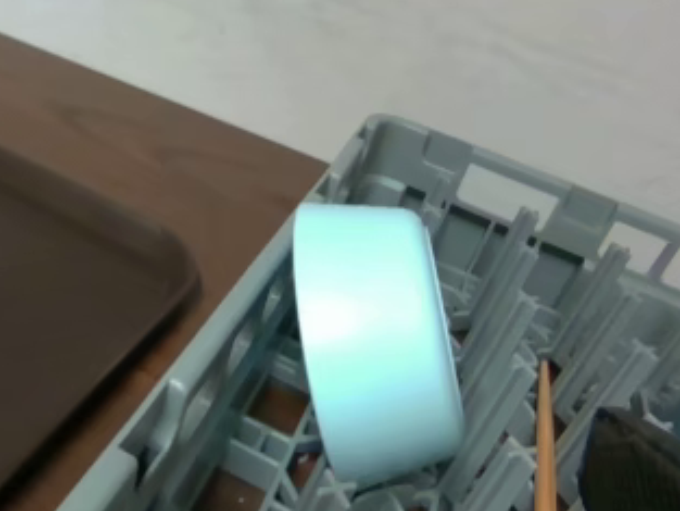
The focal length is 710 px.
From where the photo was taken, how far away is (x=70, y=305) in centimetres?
35.9

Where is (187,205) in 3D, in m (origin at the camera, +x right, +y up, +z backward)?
(-0.109, 0.036, -0.492)

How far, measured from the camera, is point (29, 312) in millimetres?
345

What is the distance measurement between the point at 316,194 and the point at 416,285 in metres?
0.095

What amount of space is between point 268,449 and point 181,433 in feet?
0.300

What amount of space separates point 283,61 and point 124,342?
0.332 m

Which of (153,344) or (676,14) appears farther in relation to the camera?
(676,14)

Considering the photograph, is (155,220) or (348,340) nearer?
(348,340)

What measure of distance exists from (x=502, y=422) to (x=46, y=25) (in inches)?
21.77

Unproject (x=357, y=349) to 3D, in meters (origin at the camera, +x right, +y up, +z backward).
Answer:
(0.005, -0.032, -0.247)

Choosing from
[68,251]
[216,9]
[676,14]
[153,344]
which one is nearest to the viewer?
[153,344]

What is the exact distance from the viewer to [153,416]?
20.2cm

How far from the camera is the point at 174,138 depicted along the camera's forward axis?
1.880 feet

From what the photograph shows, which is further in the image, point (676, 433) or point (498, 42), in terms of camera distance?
point (498, 42)

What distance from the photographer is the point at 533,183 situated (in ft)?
1.566

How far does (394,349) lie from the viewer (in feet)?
0.822

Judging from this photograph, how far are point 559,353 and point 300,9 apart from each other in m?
0.331

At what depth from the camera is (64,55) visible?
640 millimetres

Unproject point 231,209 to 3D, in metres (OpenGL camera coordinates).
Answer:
(-0.080, 0.033, -0.508)

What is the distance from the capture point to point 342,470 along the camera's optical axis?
0.254 m

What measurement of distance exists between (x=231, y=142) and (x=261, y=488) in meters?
0.366

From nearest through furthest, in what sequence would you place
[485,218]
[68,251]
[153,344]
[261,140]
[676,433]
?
1. [676,433]
2. [153,344]
3. [68,251]
4. [485,218]
5. [261,140]

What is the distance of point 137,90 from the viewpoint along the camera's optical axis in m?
0.632
